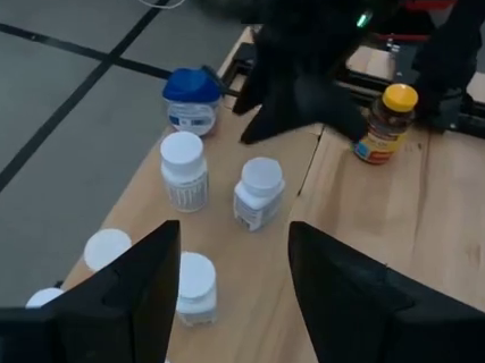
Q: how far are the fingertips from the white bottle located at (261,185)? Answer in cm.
24.6
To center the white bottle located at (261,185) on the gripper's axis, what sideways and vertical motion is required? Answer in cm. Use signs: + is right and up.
(4.1, -7.2)
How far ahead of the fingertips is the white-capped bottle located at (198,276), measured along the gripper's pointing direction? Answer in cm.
16.0
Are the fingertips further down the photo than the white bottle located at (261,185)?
yes
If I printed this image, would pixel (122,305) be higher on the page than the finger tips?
no
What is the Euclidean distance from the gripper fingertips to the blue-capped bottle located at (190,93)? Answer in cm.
33.9
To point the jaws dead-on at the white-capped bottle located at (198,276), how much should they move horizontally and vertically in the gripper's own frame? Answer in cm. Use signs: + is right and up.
(-1.8, -12.4)
